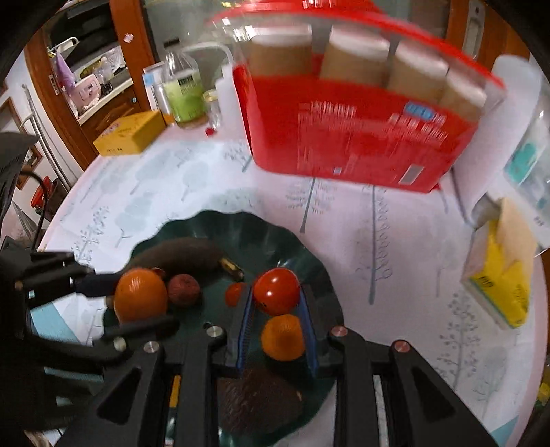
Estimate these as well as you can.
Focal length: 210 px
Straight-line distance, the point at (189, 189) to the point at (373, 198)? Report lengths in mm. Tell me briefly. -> roughly 252 mm
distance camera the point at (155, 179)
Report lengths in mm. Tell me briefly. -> Approximately 293 mm.
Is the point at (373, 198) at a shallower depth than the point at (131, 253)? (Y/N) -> N.
